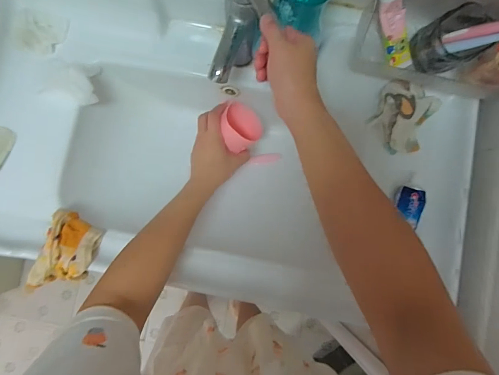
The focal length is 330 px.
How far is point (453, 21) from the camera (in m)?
0.445
